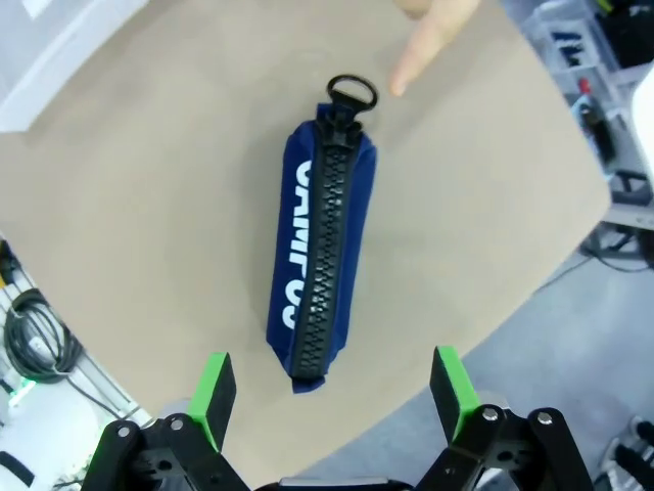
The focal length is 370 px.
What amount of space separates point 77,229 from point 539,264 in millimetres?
497

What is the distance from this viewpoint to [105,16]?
0.810 feet

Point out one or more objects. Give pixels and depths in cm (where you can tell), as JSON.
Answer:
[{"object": "table", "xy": [153, 184], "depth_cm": 31.9}, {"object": "black loop strap", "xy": [352, 92]}, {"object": "pouch", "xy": [322, 246], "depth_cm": 25.1}]

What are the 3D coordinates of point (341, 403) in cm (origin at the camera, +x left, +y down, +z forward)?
(-1.6, 16.1, 37.8)

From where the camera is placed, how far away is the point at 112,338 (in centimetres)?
34.0

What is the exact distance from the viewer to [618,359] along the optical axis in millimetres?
1644

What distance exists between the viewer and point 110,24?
26.5 cm

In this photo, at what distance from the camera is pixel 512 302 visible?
37.8 centimetres

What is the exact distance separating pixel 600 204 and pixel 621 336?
6.264 feet

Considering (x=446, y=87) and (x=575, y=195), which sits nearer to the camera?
(x=446, y=87)

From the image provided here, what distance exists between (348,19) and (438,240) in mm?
235

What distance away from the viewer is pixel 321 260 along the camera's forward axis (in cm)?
25.5

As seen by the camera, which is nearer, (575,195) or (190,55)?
(190,55)

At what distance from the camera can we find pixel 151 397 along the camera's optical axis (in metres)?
0.356

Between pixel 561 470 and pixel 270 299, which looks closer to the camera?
pixel 561 470

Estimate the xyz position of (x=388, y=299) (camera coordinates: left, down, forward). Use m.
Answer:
(-0.061, 0.045, 0.362)

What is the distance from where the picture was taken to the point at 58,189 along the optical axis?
1.007 feet

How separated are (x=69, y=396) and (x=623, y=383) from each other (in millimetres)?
2646
